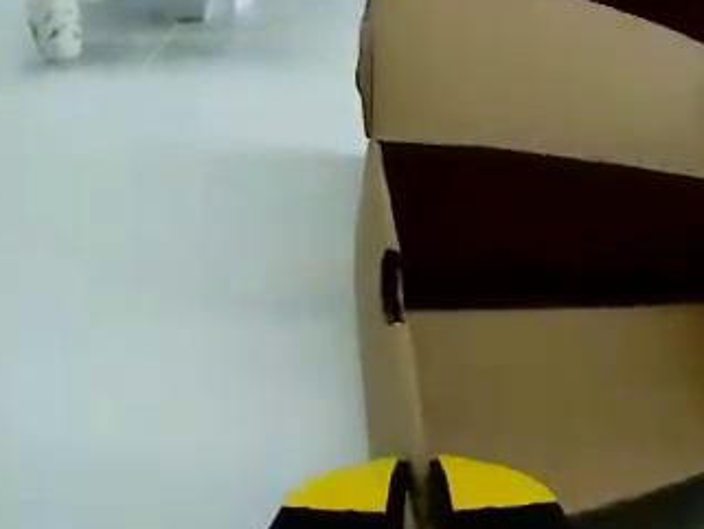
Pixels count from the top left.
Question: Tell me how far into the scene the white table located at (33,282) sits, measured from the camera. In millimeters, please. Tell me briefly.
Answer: About 236 mm.

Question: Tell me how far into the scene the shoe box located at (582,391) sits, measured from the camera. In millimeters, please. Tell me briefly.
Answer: About 214 mm.

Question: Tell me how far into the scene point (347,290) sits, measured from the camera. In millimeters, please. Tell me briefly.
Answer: About 254 mm.

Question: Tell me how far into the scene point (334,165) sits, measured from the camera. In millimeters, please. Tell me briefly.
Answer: About 320 mm.

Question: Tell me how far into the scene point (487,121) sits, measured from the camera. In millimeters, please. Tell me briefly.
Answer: About 204 mm.

